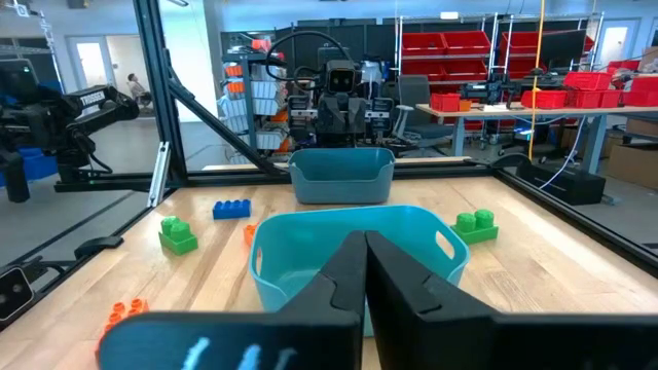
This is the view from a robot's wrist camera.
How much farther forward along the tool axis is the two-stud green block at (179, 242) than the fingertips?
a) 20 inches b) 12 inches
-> b)
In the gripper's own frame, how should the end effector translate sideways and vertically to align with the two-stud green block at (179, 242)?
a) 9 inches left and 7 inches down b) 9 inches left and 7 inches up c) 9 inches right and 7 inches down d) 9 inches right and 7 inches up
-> a)
